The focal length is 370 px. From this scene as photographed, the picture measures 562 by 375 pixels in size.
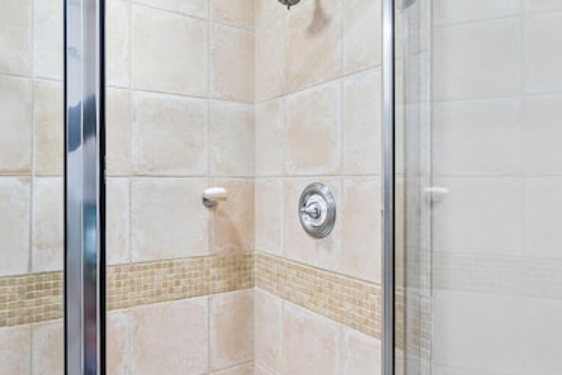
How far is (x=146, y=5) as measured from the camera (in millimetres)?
1256

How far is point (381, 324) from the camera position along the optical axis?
104 cm

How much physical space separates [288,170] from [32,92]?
832 millimetres

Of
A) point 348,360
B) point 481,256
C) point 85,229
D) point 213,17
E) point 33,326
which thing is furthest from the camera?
point 213,17

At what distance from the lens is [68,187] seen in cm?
55

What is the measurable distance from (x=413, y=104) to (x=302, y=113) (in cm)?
48

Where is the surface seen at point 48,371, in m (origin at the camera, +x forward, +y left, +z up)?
(0.79, 0.52, -0.41)

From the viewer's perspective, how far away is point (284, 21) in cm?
139

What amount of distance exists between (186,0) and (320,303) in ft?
3.85

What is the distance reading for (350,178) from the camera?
1.15 metres

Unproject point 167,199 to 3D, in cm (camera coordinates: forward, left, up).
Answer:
(131, 41, -4)

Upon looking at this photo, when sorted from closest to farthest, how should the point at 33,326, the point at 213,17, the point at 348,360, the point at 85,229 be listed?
the point at 85,229
the point at 33,326
the point at 348,360
the point at 213,17

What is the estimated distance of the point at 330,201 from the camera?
121 centimetres

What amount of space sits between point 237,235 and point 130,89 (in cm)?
67

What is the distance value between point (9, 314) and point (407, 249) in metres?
1.05

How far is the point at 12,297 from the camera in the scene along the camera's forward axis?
949 mm

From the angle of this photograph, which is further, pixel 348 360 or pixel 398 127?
pixel 348 360

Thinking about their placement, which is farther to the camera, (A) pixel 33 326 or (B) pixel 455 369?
(A) pixel 33 326

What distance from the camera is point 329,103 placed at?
1221 mm

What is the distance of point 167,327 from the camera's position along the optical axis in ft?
4.35

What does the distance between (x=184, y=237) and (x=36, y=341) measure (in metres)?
0.57

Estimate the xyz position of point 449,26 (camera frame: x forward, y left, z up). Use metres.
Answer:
(0.77, -0.33, 0.32)

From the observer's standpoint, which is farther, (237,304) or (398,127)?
(237,304)
